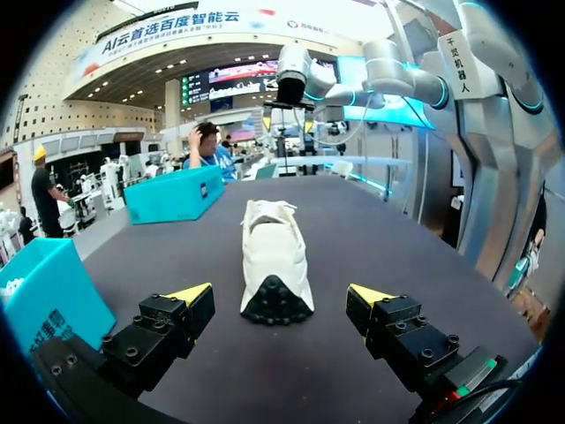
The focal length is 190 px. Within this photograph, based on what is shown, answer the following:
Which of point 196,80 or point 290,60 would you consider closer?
point 290,60

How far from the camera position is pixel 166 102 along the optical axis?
511.6 centimetres

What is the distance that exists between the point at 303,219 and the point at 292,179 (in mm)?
597

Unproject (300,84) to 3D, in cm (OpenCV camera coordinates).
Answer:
(4.8, -31.9, 36.8)

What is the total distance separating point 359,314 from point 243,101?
7.030 meters

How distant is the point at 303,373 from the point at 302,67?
0.610m

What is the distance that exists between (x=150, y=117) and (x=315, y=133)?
7007 mm

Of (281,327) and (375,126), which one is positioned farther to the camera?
(375,126)

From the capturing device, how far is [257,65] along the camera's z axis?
4.742 m

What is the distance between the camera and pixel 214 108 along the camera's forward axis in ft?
18.560

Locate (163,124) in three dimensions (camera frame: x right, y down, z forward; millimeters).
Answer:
(-4873, -3803, 5975)

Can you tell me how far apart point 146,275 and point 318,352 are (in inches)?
12.87

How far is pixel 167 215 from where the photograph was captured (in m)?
0.538

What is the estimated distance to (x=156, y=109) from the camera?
560.5 cm

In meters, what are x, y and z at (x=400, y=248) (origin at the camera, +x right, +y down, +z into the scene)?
(0.246, 0.066, 0.325)

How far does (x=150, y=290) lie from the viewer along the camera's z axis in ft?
0.806

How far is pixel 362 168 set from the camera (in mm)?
4256

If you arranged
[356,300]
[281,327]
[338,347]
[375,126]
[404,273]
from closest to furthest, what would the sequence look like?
[356,300] < [338,347] < [281,327] < [404,273] < [375,126]

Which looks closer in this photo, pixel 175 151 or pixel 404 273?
pixel 404 273

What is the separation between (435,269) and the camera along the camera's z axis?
242mm

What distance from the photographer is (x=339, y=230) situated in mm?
432

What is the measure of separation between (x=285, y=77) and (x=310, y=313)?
473 mm

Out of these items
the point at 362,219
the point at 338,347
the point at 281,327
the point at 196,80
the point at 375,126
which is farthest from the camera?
the point at 196,80
